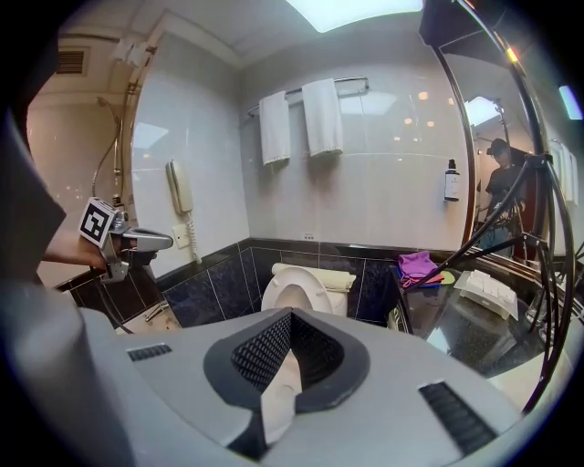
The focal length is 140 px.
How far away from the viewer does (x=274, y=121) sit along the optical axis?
51.1cm

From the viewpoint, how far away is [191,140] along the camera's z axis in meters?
0.455

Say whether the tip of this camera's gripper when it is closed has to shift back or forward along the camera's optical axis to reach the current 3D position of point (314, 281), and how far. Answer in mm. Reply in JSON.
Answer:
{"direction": "forward", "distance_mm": 433}

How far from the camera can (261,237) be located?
2.766ft

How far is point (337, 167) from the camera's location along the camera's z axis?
552mm

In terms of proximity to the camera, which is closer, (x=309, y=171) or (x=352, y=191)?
(x=352, y=191)

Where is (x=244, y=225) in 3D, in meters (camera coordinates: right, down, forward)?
(-0.303, -0.077, 0.829)

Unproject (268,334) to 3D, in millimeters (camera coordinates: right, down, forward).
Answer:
(-15, 61, 76)

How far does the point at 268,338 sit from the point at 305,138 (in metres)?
0.727

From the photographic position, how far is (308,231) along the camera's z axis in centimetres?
69.7

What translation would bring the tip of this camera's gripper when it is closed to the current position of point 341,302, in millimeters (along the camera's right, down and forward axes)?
(232, 243, 477)

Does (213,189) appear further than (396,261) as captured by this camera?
Yes

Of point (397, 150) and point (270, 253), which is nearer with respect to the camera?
point (397, 150)

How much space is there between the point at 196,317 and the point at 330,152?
0.943 metres

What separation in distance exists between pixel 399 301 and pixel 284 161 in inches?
30.94

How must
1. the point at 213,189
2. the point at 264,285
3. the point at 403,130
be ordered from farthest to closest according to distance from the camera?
the point at 264,285
the point at 213,189
the point at 403,130

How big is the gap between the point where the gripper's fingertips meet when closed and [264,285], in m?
0.928

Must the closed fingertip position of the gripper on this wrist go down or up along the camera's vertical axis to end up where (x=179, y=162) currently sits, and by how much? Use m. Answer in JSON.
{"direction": "up", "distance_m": 0.341}

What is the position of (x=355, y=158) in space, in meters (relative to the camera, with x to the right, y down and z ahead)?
(0.265, -0.340, 0.508)

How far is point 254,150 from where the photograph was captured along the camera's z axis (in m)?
0.690

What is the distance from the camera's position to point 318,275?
0.661 m

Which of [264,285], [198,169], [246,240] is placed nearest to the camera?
[198,169]

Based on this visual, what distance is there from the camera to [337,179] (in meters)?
0.567

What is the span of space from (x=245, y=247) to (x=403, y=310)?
850 millimetres

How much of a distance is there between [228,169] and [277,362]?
2.734ft

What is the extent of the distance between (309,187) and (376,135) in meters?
0.374

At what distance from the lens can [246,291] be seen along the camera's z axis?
87.9cm
